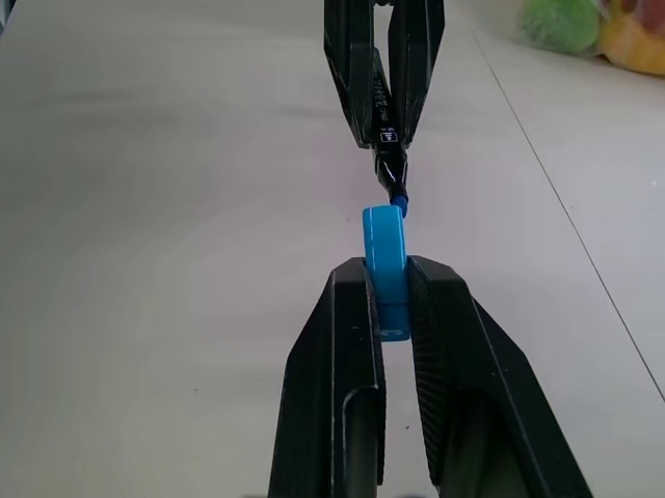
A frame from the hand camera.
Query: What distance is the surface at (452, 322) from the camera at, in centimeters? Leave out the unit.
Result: 6.9
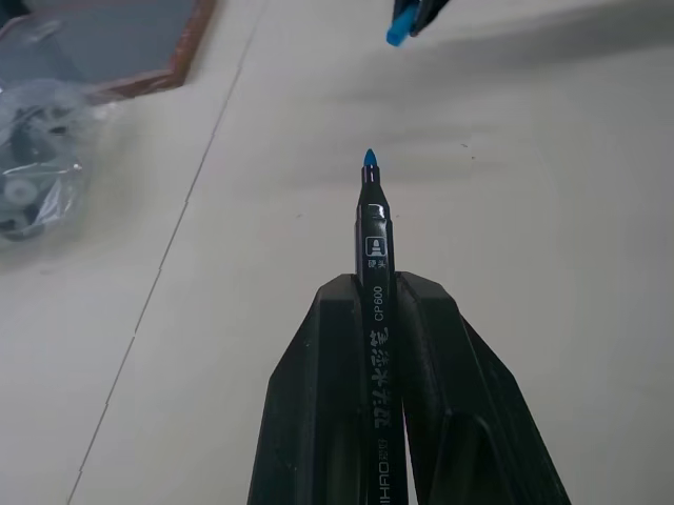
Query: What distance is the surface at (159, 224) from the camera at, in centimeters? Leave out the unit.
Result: 31.2
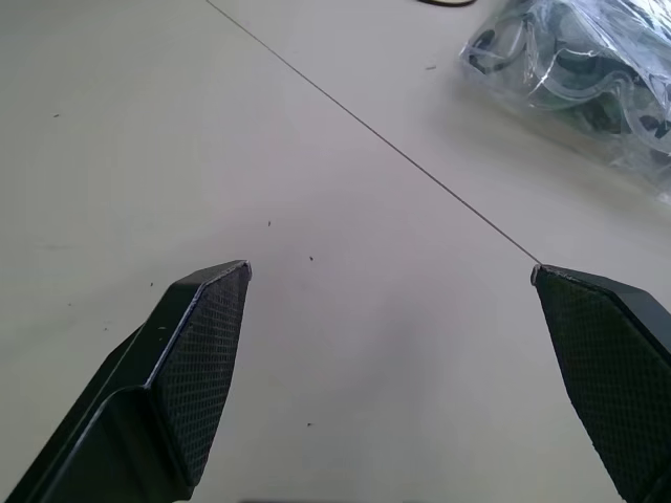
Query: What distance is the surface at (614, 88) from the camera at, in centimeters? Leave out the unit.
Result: 27.9
